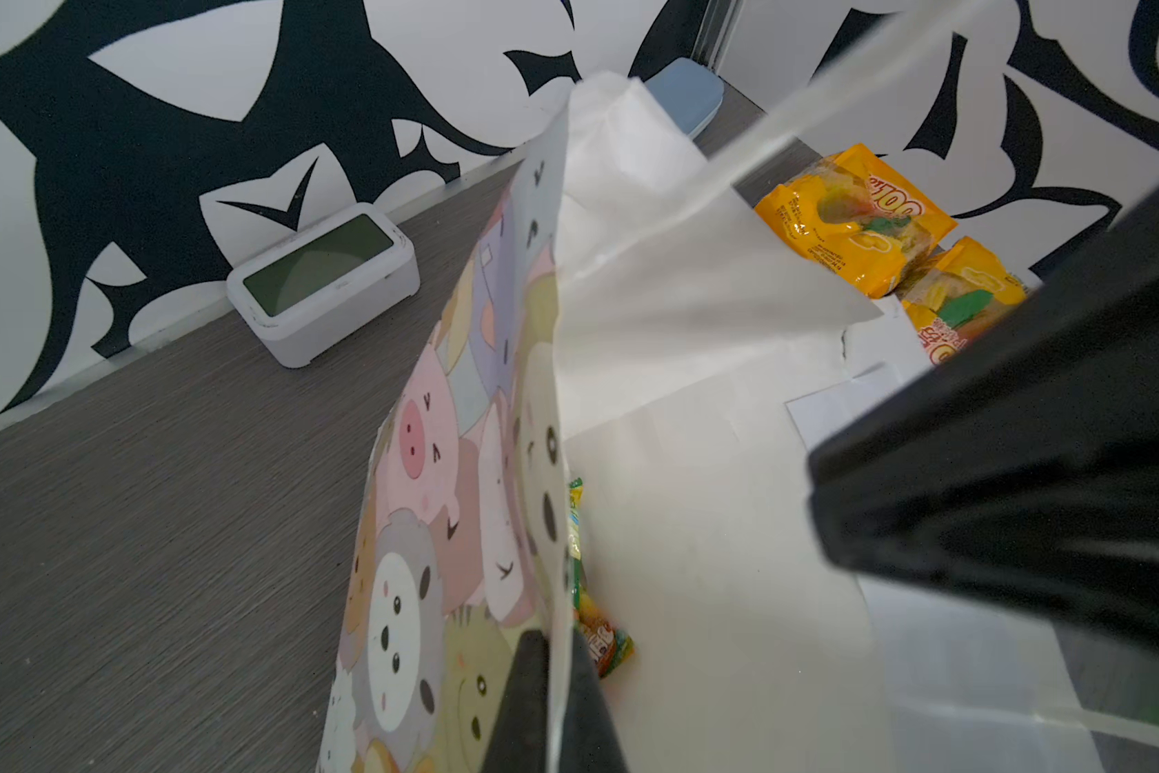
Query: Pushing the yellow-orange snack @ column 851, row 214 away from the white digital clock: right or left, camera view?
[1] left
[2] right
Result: 2
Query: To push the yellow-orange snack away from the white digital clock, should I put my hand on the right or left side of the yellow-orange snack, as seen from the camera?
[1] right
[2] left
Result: 2
